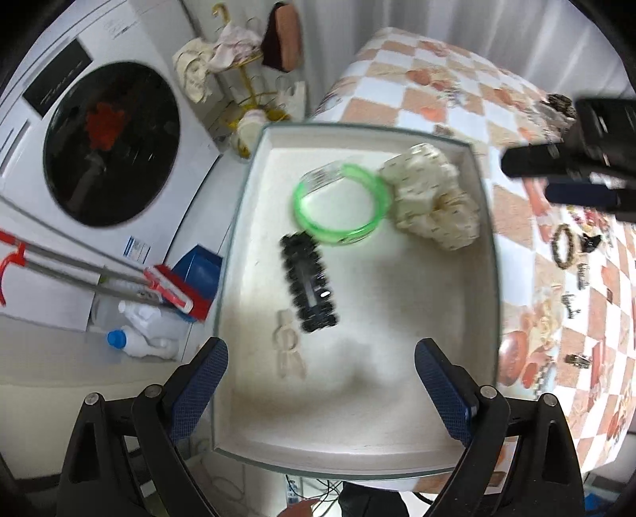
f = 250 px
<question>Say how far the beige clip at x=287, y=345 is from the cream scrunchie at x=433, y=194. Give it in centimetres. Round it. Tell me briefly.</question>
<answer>About 16cm, straight-line.</answer>
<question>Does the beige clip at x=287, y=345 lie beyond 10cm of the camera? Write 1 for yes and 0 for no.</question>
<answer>1</answer>
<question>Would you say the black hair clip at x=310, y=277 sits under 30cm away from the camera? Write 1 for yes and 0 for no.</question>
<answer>1</answer>
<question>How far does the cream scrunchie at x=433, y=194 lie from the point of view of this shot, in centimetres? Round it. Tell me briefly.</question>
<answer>17cm, roughly.</answer>
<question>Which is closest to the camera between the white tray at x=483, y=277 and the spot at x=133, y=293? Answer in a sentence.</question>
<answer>The white tray at x=483, y=277 sits closer.</answer>
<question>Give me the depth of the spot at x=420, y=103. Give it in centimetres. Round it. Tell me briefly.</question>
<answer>Roughly 25cm.</answer>
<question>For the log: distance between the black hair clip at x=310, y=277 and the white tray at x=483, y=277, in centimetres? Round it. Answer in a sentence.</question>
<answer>I'd say 15cm.</answer>
